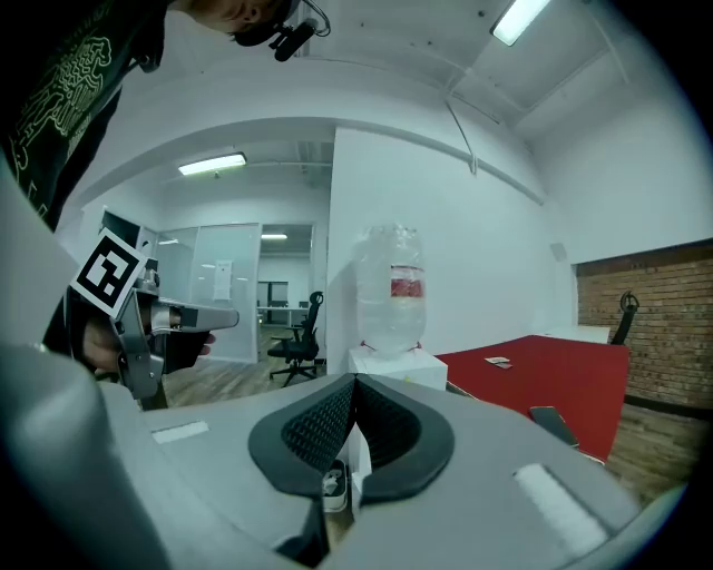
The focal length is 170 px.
- Estimate depth: the dispenser at (x=383, y=364). (Unit: cm)
- 48.3 centimetres.
- Which has the larger depth value, the spot at (x=432, y=172) or the spot at (x=412, y=379)?
- The spot at (x=432, y=172).
- Relative to the camera, is the spot at (x=354, y=311) farther off than the spot at (x=217, y=291)?
- No.
- The spot at (x=477, y=341): less than 200 centimetres from camera?
- Yes.
